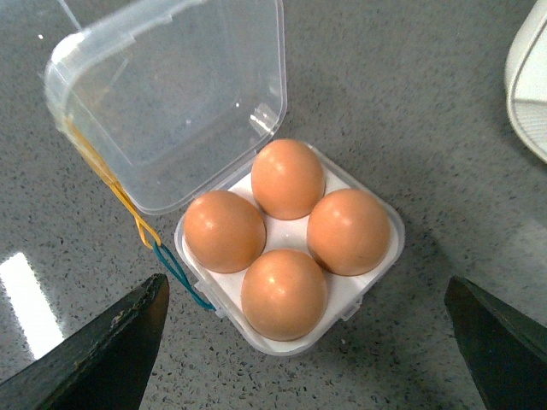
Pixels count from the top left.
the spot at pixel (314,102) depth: 28.4 cm.
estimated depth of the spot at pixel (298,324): 14.9 cm.
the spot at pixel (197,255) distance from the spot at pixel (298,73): 20.6 cm.
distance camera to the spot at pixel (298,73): 30.6 cm.
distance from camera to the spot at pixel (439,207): 22.3 cm.
